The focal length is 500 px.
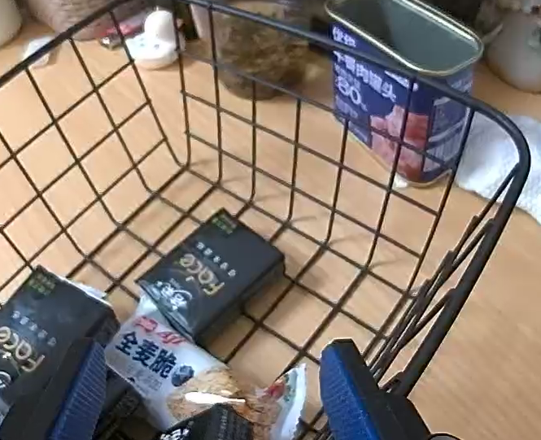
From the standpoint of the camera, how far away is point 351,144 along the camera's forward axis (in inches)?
12.81

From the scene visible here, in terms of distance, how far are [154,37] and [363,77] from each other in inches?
7.25

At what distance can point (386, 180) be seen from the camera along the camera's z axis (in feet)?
1.003

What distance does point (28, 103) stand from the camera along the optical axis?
375 mm

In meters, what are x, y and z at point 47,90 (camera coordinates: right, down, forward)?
(-0.185, -0.110, 0.383)

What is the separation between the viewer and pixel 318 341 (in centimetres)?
24.5

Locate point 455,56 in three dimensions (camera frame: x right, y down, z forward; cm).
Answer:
(10.5, -9.0, 25.9)

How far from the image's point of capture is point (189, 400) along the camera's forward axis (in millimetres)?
191

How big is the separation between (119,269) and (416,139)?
18.3 cm

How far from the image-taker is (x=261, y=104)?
0.352 m

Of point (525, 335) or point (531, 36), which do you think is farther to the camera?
point (531, 36)

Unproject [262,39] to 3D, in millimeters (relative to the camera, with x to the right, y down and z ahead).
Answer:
(-3, -118, 315)

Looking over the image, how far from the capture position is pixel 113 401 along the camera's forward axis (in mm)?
189

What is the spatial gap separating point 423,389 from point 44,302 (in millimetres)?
178

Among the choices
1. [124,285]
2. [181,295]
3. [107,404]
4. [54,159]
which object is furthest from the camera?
[54,159]

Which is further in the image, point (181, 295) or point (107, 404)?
point (181, 295)

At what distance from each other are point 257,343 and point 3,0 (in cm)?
41.7

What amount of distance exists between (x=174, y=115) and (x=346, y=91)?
0.125 m

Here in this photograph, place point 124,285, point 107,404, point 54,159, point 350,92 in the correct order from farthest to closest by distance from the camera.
1. point 54,159
2. point 350,92
3. point 124,285
4. point 107,404

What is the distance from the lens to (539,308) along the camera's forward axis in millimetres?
247

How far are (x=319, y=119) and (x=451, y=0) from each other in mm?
134

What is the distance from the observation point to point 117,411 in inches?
7.55

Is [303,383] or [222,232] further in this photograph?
[222,232]
